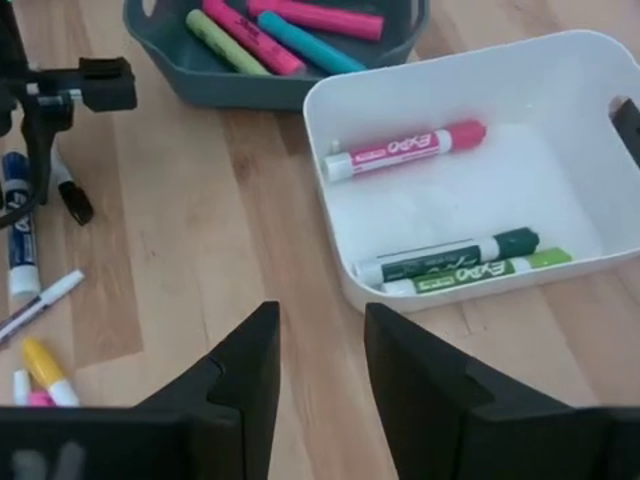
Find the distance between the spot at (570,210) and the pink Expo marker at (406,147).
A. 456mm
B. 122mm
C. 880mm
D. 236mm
B. 122mm
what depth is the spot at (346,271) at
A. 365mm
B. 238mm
B. 238mm
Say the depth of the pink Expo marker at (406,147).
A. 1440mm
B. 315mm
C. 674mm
B. 315mm
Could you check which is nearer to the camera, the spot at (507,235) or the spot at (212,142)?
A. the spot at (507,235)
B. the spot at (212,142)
A. the spot at (507,235)
